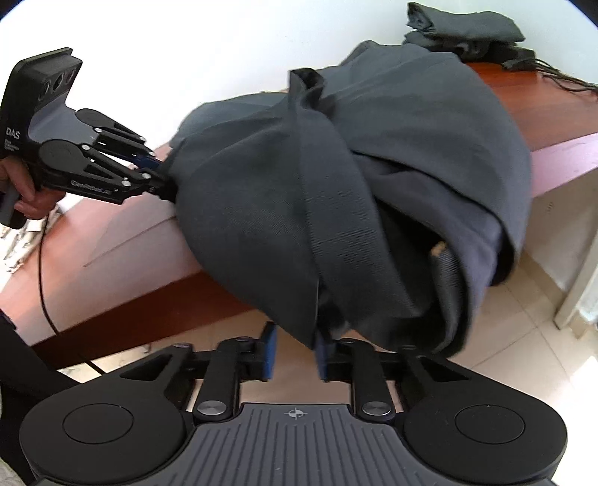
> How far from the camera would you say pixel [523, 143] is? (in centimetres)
Around 14.4 cm
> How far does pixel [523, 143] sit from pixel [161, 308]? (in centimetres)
Around 29.9 cm
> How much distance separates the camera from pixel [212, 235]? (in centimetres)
Around 17.0 cm
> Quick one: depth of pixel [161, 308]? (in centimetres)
Around 18.8 cm
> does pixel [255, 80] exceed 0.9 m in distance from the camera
No
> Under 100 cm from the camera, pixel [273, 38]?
Yes
